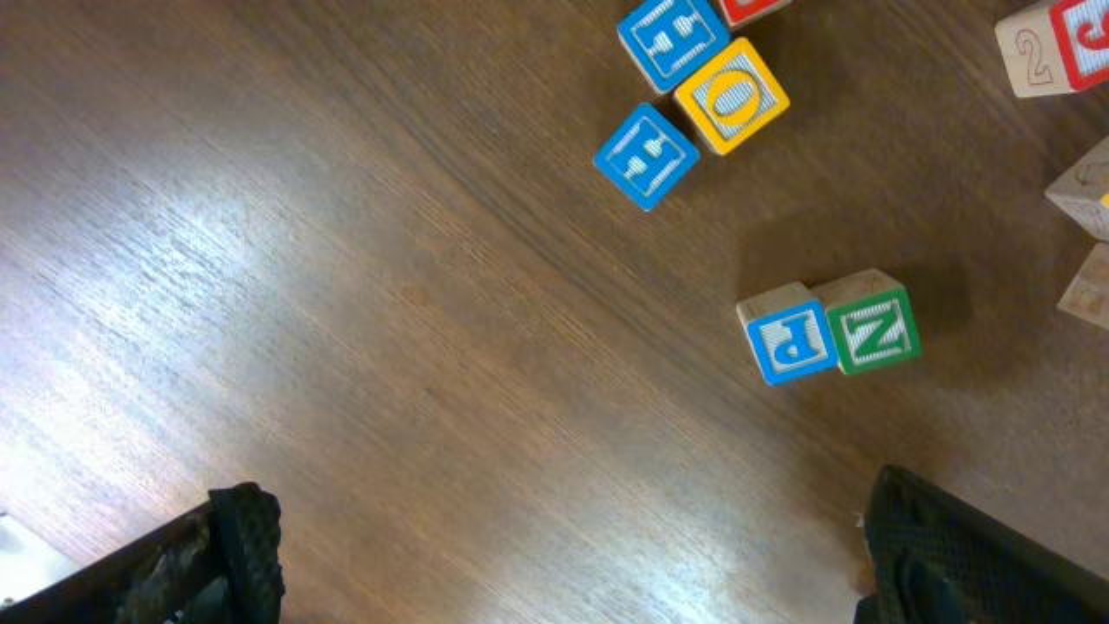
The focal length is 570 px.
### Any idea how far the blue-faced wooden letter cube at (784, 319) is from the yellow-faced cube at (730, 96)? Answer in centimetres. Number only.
8.9

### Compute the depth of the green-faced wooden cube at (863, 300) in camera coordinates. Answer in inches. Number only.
8.6

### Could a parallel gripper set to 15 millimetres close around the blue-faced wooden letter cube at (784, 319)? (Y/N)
N

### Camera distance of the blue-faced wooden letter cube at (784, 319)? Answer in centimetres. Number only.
22.5

